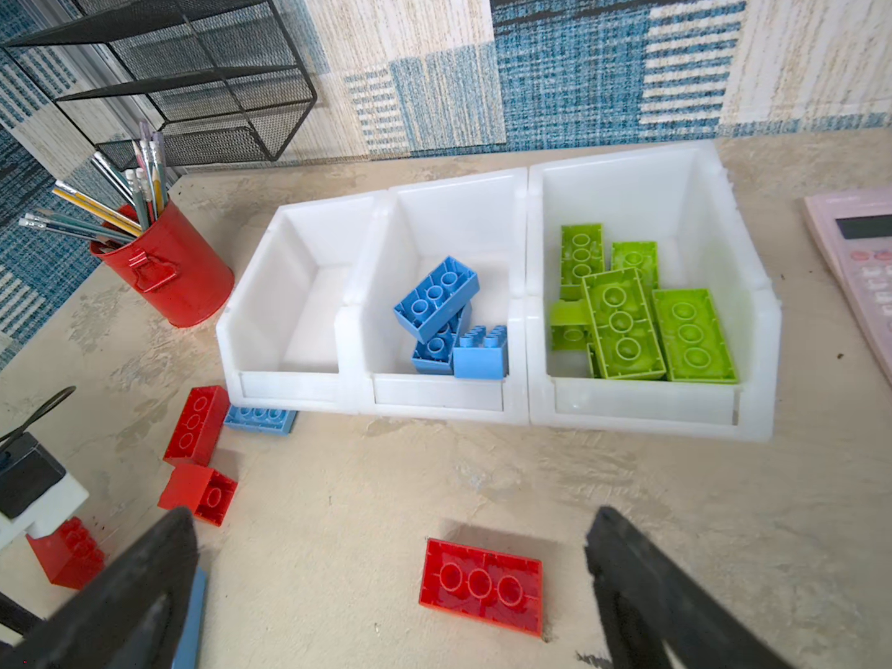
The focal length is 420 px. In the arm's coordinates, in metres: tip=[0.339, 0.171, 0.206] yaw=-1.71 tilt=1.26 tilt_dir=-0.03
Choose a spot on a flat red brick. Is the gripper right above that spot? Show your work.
Flat red brick: at (479, 585)
Spot straight below the gripper: (504, 653)
Error right in the image ≈ -0.006 m
Error up in the image ≈ 0.025 m
Image right, in the arm's axes = (cos(yaw), sin(yaw)) = (cos(-1.71), sin(-1.71)) = (-0.139, -0.990)
Image up, in the arm's axes = (-sin(yaw), cos(yaw)) = (0.990, -0.139)
Move = error right × image right + error up × image up = -0.006 × (-0.139, -0.990) + 0.025 × (0.990, -0.139) = (0.026, 0.002) m
Target = tip + move = (0.339, 0.171) + (0.026, 0.002) = (0.365, 0.173) m
Length of the move = √(0.026² + 0.002²) = 0.026 m
Lined up (within 0.02 m)? 0.026 ≥ 0.02, so no
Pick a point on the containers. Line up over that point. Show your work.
Containers: at (448, 191)
Spot straight below the gripper: (504, 653)
Error right in the image ≈ 0.018 m, ignoring height (the point only appears left of the landing spot because of the viewpoint)
Error up in the image ≈ 0.279 m
Image right, in the arm's axes = (cos(yaw), sin(yaw)) = (cos(-1.71), sin(-1.71)) = (-0.139, -0.990)
Image up, in the arm's axes = (-sin(yaw), cos(yaw)) = (0.990, -0.139)
Move = error right × image right + error up × image up = 0.018 × (-0.139, -0.990) + 0.279 × (0.990, -0.139) = (0.274, -0.057) m
Target = tip + move = (0.339, 0.171) + (0.274, -0.057) = (0.613, 0.114) m
Length of the move = √(0.274² + (-0.057)²) = 0.280 m
Lined up to begin with (within 0.02 m)? 0.280 ≥ 0.02, so no
